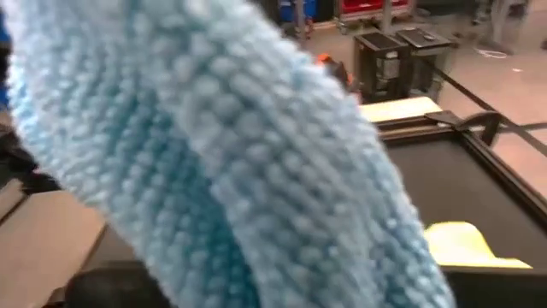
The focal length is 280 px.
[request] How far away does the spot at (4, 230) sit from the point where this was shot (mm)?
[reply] 1777
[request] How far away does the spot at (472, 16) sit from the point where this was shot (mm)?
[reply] 3274
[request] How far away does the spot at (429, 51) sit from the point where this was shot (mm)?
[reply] 1955
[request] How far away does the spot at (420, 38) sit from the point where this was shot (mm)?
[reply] 2055
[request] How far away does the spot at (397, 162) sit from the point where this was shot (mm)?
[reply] 558
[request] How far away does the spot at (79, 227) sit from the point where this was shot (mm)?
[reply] 1687
